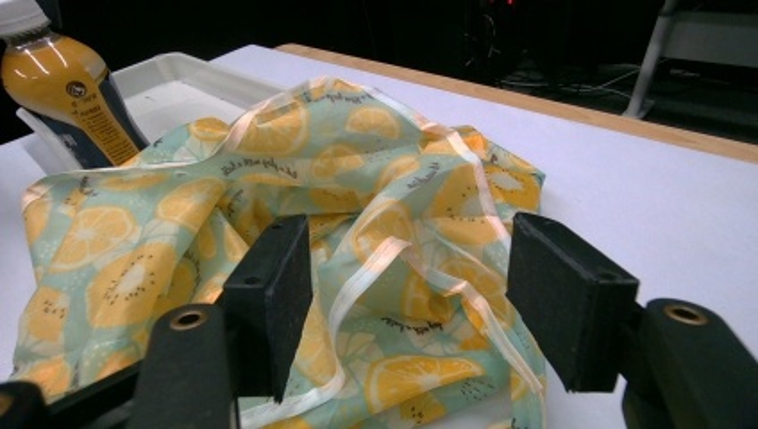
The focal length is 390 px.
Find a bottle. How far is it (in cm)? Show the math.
Location: (59, 84)
Opposite edges: (32, 115), (93, 52)
Apparent size = √((93 - 32)² + (115 - 52)²) = 88 px
True size ≈ 6.1 cm
Distance = focal length · true size / apparent size = 390 · 6.1 / 88 = 27.0 cm
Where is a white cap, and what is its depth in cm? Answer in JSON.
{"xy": [24, 22], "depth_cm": 25.4}
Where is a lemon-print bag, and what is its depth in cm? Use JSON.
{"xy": [408, 192], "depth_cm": 18.1}
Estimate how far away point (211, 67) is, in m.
0.499
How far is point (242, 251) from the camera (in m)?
0.226
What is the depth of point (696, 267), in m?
0.234
